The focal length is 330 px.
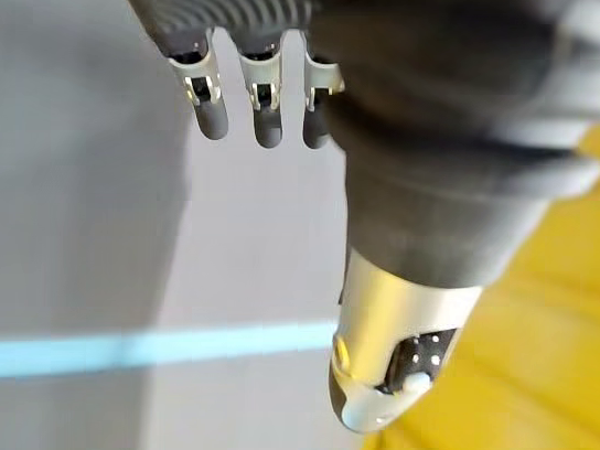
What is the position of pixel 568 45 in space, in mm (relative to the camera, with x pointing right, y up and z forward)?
(84, 56, 102)

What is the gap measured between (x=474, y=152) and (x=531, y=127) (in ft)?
0.065

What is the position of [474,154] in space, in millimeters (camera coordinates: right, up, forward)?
(66, 26, 123)

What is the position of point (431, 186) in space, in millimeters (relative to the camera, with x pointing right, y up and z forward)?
(54, 16, 134)

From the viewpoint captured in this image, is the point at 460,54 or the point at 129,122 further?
the point at 129,122

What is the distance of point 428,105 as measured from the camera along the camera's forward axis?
0.123 m

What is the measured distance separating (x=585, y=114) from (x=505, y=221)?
1.82 inches

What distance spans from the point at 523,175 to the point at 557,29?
0.158 feet

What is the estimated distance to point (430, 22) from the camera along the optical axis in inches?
4.31

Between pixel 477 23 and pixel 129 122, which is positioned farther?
pixel 129 122

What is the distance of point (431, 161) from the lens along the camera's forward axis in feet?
0.422

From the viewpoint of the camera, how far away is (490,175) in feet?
0.408

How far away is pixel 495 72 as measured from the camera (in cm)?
10.7

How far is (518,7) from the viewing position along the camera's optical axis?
10.0 cm

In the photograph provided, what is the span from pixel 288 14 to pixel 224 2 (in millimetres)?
27

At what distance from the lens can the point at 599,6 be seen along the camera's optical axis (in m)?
0.098

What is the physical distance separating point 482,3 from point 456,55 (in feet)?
0.050

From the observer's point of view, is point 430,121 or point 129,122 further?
point 129,122

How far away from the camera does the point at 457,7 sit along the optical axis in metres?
0.105

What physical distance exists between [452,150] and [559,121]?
3.6cm

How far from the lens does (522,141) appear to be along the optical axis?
0.121 meters
